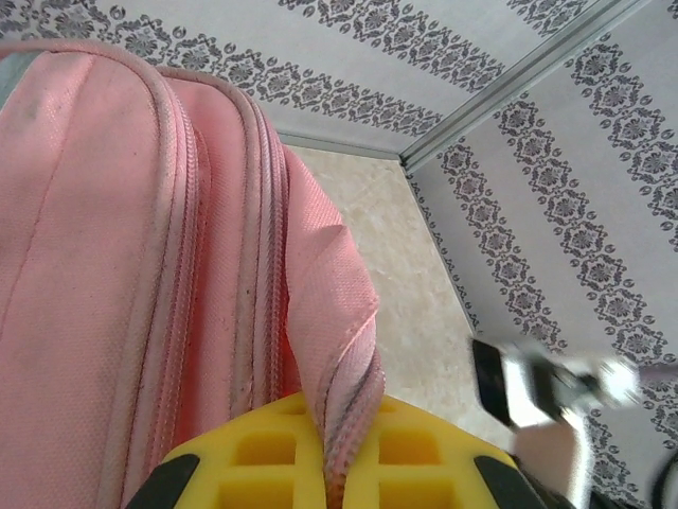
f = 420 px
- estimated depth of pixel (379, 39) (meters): 0.541
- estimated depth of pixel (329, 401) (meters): 0.067
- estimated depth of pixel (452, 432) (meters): 0.071
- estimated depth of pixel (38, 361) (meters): 0.107
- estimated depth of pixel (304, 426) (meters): 0.073
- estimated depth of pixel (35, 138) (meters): 0.130
